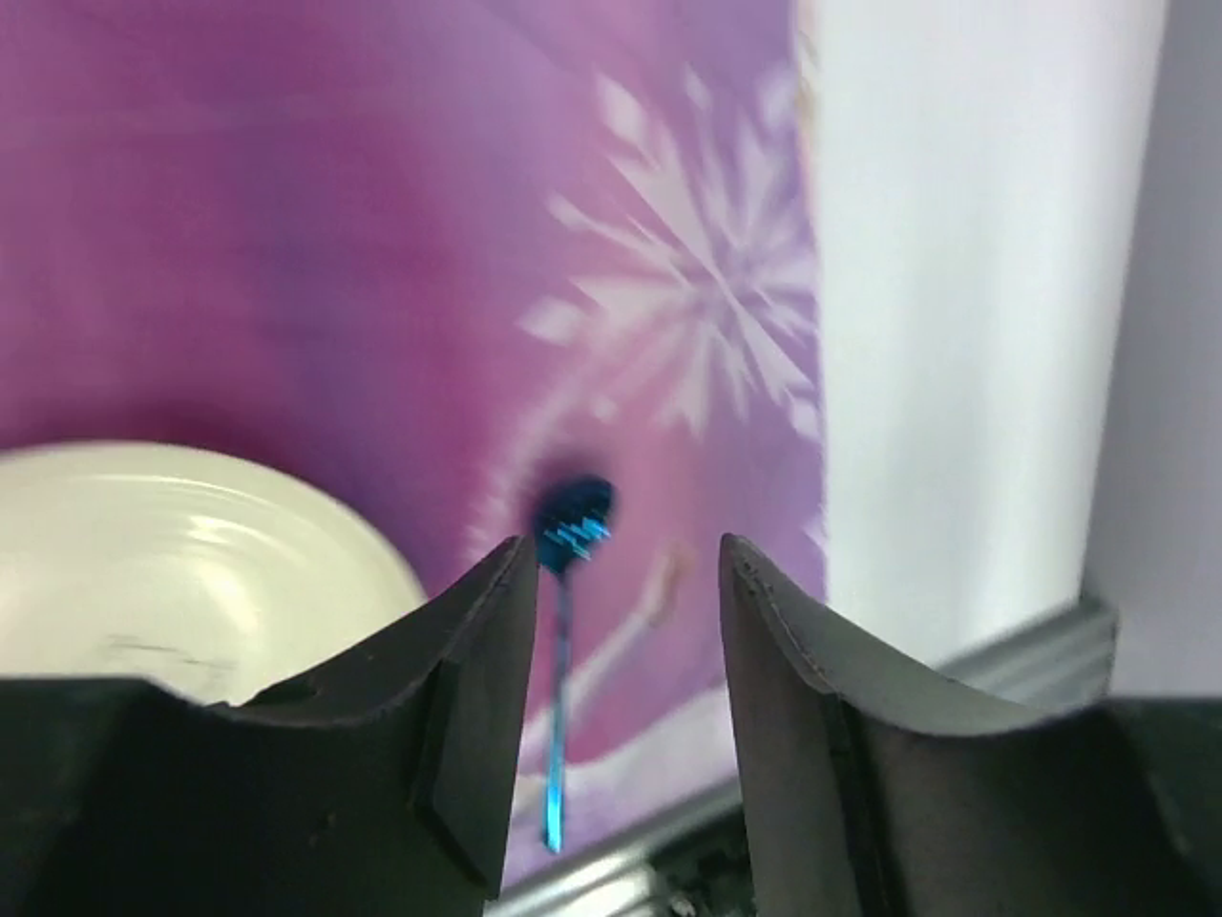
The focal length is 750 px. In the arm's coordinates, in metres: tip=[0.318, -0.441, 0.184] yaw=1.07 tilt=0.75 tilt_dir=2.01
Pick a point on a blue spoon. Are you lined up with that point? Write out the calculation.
Blue spoon: pixel (575, 511)
Spot straight below the gripper: (429, 407)
Gap right in the image ≈ 0.056 m
Gap up in the image ≈ -0.049 m
Image right, in the arm's axes = (cos(yaw), sin(yaw)) = (cos(1.07), sin(1.07)) = (0.480, 0.877)
Image up, in the arm's axes = (-sin(yaw), cos(yaw)) = (-0.877, 0.480)
Move = gap right * image right + gap up * image up = 0.056 * (0.480, 0.877) + (-0.049) * (-0.877, 0.480) = (0.070, 0.026) m
New position = tip + move = (0.318, -0.441) + (0.070, 0.026) = (0.388, -0.415) m
Length of the move = sqrt(0.070^2 + 0.026^2) = 0.075 m
Lined up (within 0.02 m)? 0.075 >= 0.02, so no
